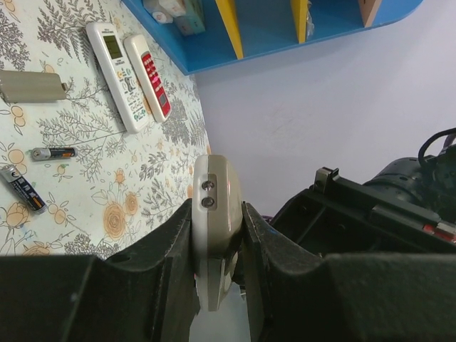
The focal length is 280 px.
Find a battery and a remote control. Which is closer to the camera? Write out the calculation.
Battery: at (64, 152), depth ≈ 24.4 cm
Remote control: at (110, 53), depth ≈ 32.0 cm
Compare the depths: 24.4 < 32.0
Answer: battery
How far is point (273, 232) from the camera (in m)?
0.099
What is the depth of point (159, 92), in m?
0.450
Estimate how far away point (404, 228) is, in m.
0.165
